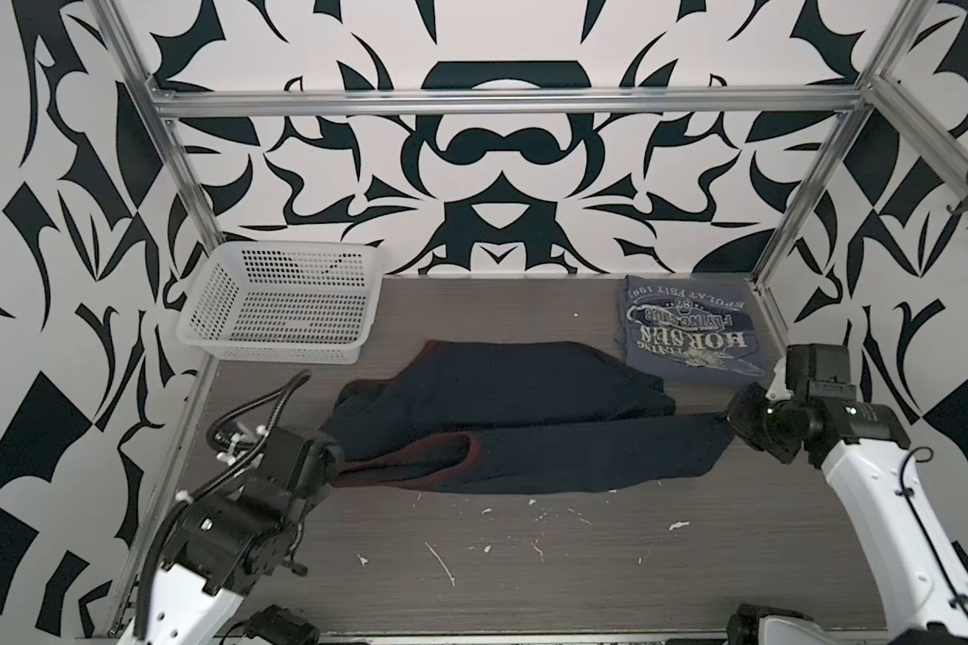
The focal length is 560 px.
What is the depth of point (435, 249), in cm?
123.0
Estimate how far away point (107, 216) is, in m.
0.861
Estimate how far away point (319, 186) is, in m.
1.115
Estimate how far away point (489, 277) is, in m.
1.259
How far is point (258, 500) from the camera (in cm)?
51.3
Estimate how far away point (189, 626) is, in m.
0.447
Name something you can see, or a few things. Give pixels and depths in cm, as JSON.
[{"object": "white plastic laundry basket", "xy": [266, 300], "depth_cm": 118.8}]
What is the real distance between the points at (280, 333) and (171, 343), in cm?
19.7
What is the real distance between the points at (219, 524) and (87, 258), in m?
0.557
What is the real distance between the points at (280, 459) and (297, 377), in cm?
8.5
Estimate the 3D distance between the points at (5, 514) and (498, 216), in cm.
91.5
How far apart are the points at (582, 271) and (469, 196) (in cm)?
32.4
